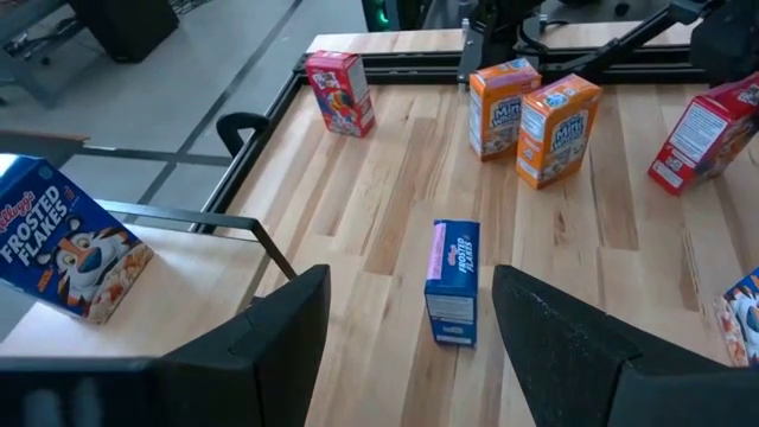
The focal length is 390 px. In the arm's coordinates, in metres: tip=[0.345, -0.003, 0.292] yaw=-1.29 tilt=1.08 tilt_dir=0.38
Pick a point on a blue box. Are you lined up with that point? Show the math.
Blue box: pixel (452, 285)
Going straight down, the gripper lands: below the image
Offset right in the image ≈ 0.012 m
Offset up in the image ≈ 0.100 m
Image right, in the arm's axes = (cos(yaw), sin(yaw)) = (cos(-1.29), sin(-1.29)) = (0.277, -0.961)
Image up, in the arm's axes = (-sin(yaw), cos(yaw)) = (0.961, 0.277)
Move = offset right · image right + offset up · image up = 0.012 · (0.277, -0.961) + 0.100 · (0.961, 0.277) = (0.099, 0.016) m
Target = tip + move = (0.345, -0.003) + (0.099, 0.016) = (0.444, 0.013) m
Length of the move = √(0.099² + 0.016²) = 0.100 m
Lined up (within 0.02 m)? 0.100 ≥ 0.02, so no
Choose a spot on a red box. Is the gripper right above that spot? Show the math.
Red box: pixel (715, 129)
Going straight down, the gripper lands: below the image
Offset right in the image ≈ 0.290 m
Offset up in the image ≈ 0.256 m
Image right, in the arm's axes = (cos(yaw), sin(yaw)) = (cos(-1.29), sin(-1.29)) = (0.277, -0.961)
Image up, in the arm's axes = (-sin(yaw), cos(yaw)) = (0.961, 0.277)
Move = offset right · image right + offset up · image up = 0.290 · (0.277, -0.961) + 0.256 · (0.961, 0.277) = (0.326, -0.208) m
Target = tip + move = (0.345, -0.003) + (0.326, -0.208) = (0.671, -0.211) m
Length of the move = √(0.326² + (-0.208)²) = 0.387 m
Lined up (within 0.02 m)? 0.387 ≥ 0.02, so no
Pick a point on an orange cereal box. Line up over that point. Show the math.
Orange cereal box: pixel (560, 107)
Going straight down, the gripper lands: below the image
Offset right in the image ≈ 0.150 m
Offset up in the image ≈ 0.297 m
Image right, in the arm's axes = (cos(yaw), sin(yaw)) = (cos(-1.29), sin(-1.29)) = (0.277, -0.961)
Image up, in the arm's axes = (-sin(yaw), cos(yaw)) = (0.961, 0.277)
Move = offset right · image right + offset up · image up = 0.150 · (0.277, -0.961) + 0.297 · (0.961, 0.277) = (0.327, -0.062) m
Target = tip + move = (0.345, -0.003) + (0.327, -0.062) = (0.672, -0.065) m
Length of the move = √(0.327² + (-0.062)²) = 0.333 m
Lined up already (within 0.02 m)? 0.333 ≥ 0.02, so no
